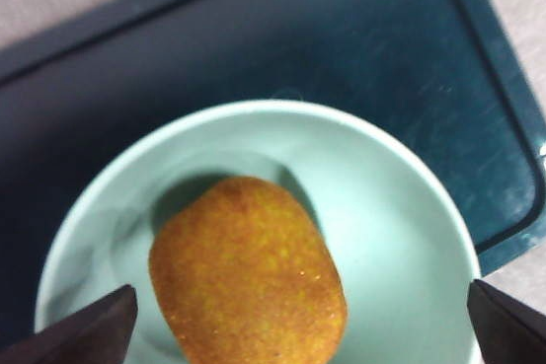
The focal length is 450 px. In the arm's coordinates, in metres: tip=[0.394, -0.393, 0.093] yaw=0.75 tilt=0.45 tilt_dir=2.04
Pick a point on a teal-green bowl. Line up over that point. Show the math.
Teal-green bowl: pixel (396, 217)
Where the gripper would land: (300, 284)
Error right in the picture ≈ 0.036 m
Error up in the picture ≈ 0.021 m
Picture right, in the arm's axes = (cos(yaw), sin(yaw)) = (cos(0.75), sin(0.75)) = (0.732, 0.682)
Picture up, in the arm's axes = (-sin(yaw), cos(yaw)) = (-0.682, 0.732)
Move = error right × picture right + error up × picture up = 0.036 × (0.732, 0.682) + 0.021 × (-0.682, 0.732) = (0.012, 0.040) m
Target = tip + move = (0.394, -0.393) + (0.012, 0.040) = (0.406, -0.353) m
Length of the move = √(0.012² + 0.040²) = 0.042 m
Lined up to begin with (within 0.02 m)? 0.042 ≥ 0.02, so no
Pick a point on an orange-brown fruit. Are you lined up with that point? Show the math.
Orange-brown fruit: pixel (249, 286)
Where the gripper would land: (300, 284)
Error right in the picture ≈ -0.016 m
Error up in the picture ≈ 0.000 m
Picture right, in the arm's axes = (cos(yaw), sin(yaw)) = (cos(0.75), sin(0.75)) = (0.732, 0.682)
Picture up, in the arm's axes = (-sin(yaw), cos(yaw)) = (-0.682, 0.732)
Move = error right × picture right + error up × picture up = -0.016 × (0.732, 0.682) + 0.000 × (-0.682, 0.732) = (-0.012, -0.011) m
Target = tip + move = (0.394, -0.393) + (-0.012, -0.011) = (0.382, -0.404) m
Length of the move = √((-0.012)² + (-0.011)²) = 0.016 m
Lined up (within 0.02 m)? 0.016 < 0.02, so yes
